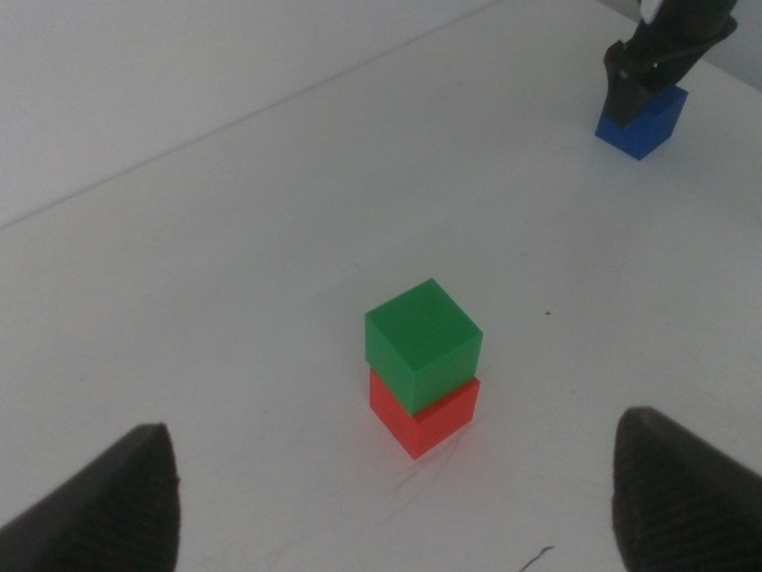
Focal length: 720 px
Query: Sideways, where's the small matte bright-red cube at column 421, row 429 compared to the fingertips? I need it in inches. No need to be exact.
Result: 1 inch right
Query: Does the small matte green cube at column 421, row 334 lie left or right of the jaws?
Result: right
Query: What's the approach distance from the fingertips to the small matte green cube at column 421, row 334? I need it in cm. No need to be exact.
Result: 27 centimetres
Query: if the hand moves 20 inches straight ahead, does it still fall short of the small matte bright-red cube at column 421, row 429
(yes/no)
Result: no
